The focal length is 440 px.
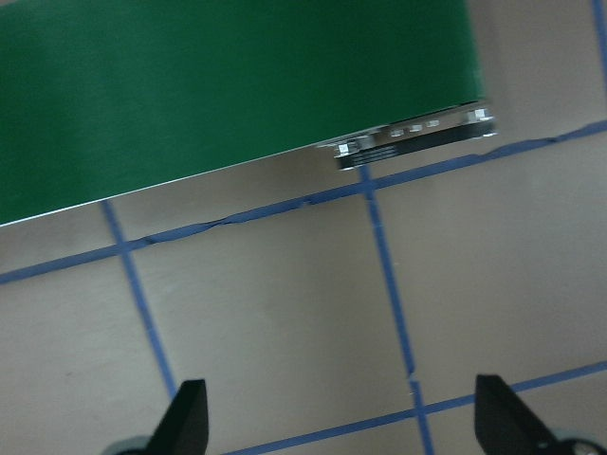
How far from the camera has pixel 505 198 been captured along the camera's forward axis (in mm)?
426

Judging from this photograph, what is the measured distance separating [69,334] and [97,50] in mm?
278

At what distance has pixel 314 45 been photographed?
321 mm

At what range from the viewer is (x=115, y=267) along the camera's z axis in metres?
0.428

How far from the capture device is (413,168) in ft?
1.361

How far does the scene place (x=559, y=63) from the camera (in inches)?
15.94

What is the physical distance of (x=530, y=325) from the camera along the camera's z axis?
450 millimetres

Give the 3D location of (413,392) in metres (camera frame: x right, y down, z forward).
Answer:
(0.110, 0.173, 0.456)

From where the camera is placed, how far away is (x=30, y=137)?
329 mm

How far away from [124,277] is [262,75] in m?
0.240

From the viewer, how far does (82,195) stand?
336 mm

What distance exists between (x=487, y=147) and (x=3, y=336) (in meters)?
0.509

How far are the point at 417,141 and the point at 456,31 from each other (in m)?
0.084

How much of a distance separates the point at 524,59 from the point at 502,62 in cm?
2.1

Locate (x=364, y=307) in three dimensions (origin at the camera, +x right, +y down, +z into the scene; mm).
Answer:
(57, 81, 441)

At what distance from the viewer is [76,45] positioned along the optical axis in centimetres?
32.1

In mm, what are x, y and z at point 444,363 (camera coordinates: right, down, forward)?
(142, 142, 454)

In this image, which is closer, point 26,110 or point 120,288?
point 26,110

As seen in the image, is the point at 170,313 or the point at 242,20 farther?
the point at 170,313

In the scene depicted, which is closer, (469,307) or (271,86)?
(271,86)

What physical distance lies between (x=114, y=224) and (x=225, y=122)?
16.7 cm
